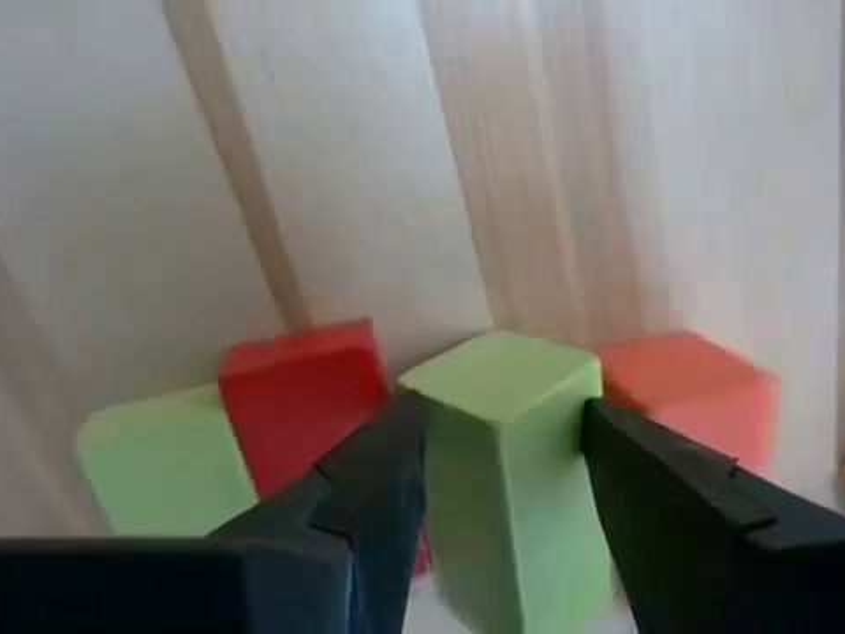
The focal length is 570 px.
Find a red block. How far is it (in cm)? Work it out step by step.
Location: (305, 388)
Edges: (233, 426), (386, 384)
Size in pixels = √((386 − 233)² + (426 − 384)²) = 159 px
Actual size ≈ 2.9 cm
Distance = focal length × actual size / size in pixels = 570 × 2.9 / 159 = 10.4 cm
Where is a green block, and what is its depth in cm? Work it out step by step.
Location: (155, 442)
Edges: (96, 493), (235, 442)
Size in pixels = √((235 − 96)² + (493 − 442)²) = 148 px
Actual size ≈ 3.0 cm
Distance = focal length × actual size / size in pixels = 570 × 3.0 / 148 = 11.6 cm
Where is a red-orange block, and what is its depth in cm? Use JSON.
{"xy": [676, 377], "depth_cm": 11.5}
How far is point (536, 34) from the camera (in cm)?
10.4
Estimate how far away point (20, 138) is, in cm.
9.7
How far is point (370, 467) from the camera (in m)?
0.074
